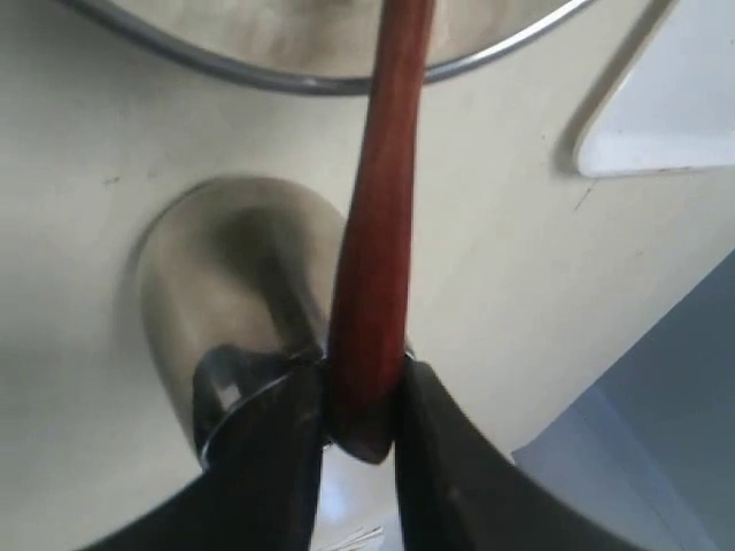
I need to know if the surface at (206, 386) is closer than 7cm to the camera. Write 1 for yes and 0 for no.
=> 0
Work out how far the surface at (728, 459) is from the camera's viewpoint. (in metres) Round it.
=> Around 0.80m
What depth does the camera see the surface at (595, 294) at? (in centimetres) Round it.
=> Around 45cm
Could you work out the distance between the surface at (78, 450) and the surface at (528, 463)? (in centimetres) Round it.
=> Around 87cm
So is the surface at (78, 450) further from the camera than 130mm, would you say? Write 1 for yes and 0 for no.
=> 1
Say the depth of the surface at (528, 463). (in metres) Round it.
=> Around 0.99m
